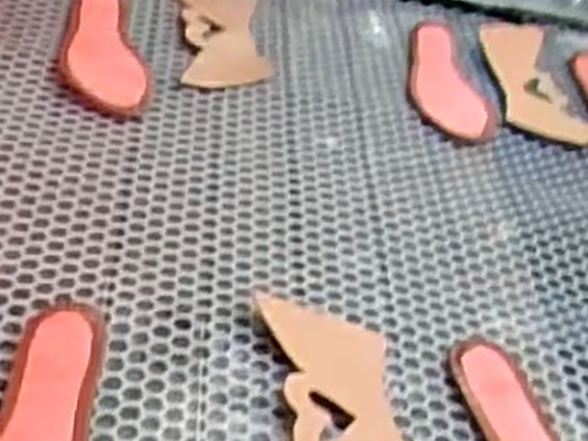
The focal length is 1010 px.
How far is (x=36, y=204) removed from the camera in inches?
29.08

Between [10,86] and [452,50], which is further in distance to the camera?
[452,50]

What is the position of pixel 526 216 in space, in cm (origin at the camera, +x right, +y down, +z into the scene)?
(19.6, -0.4, 83.9)

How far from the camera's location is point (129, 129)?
828 mm

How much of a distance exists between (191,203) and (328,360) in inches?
7.26

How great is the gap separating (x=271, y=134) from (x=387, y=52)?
21.4 centimetres

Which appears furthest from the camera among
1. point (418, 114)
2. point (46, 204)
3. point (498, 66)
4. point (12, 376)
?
point (498, 66)

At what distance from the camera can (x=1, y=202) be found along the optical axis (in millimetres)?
736

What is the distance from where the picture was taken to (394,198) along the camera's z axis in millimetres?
827

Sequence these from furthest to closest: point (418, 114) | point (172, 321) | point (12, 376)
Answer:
point (418, 114)
point (172, 321)
point (12, 376)

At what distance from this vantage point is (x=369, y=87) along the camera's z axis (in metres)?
0.964

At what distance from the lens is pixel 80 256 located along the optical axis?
707 mm

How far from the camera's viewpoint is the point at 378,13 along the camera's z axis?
1079 mm

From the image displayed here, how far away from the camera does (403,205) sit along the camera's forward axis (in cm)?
82.0

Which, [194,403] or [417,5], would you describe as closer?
[194,403]

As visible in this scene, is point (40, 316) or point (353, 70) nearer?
point (40, 316)

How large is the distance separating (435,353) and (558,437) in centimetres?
9.8

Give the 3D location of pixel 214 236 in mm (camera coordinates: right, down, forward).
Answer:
(-58, 12, 749)

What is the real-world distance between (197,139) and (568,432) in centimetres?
37.8

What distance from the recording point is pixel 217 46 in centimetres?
95.5

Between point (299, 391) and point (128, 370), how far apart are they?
10.7 centimetres

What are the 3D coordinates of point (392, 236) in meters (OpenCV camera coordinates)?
(0.077, 0.012, 0.784)

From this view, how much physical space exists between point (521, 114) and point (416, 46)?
0.465 feet
